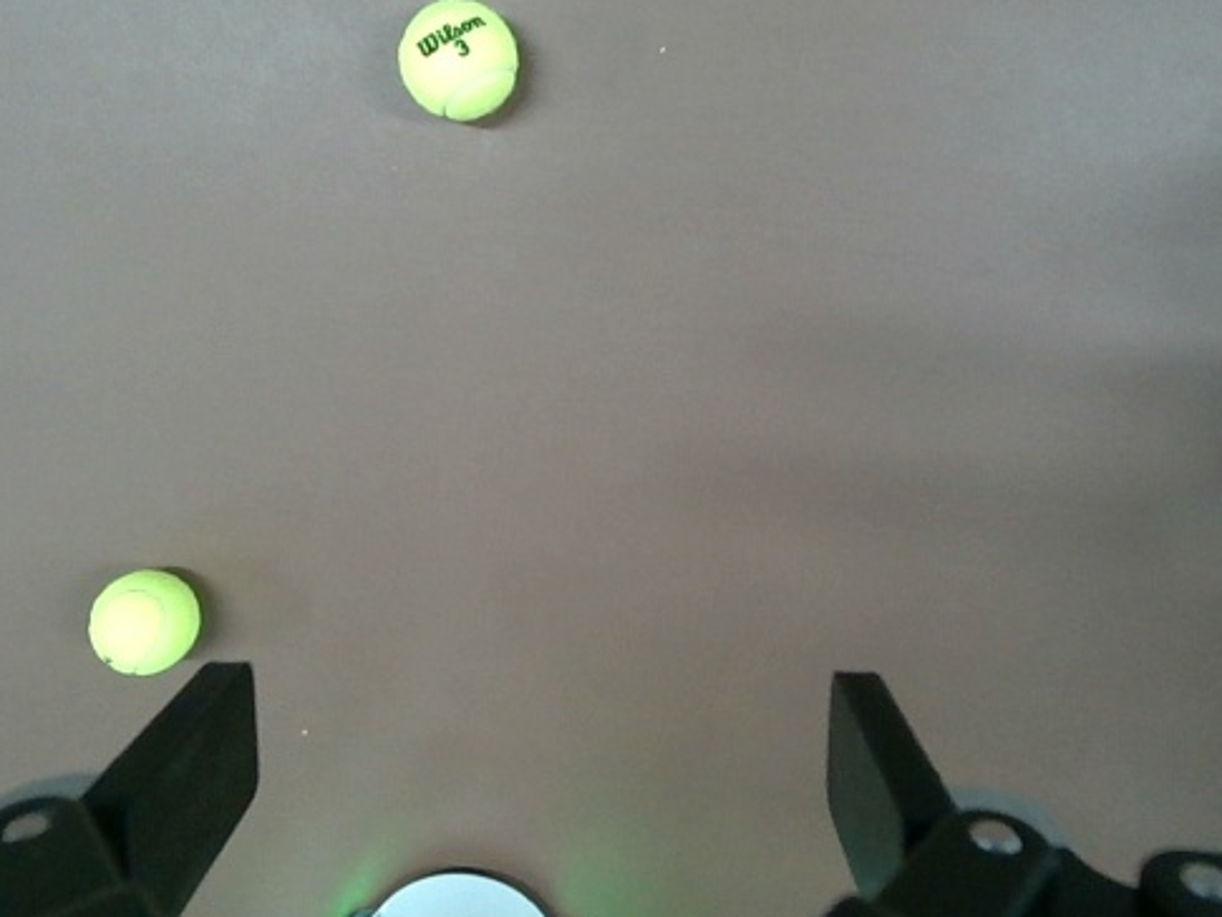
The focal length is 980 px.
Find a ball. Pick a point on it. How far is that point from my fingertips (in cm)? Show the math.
Where the fingertips would meet: pixel (543, 727), depth: about 16.4 cm
Ball: pixel (459, 51), depth: about 54.9 cm
Ahead = object depth - fingertip depth = 54.9 - 16.4 = 38.5 cm
Right of the fingertips: about -7.1 cm
Down from the fingertips: about -23.5 cm
Distance = sqrt(ahead^2 + right^2 + down^2) = sqrt(38.5^2 + (-7.1)^2 + (-23.5)^2) = 45.7 cm
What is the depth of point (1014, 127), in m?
0.616
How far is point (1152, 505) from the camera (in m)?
0.664
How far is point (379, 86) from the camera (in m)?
0.613
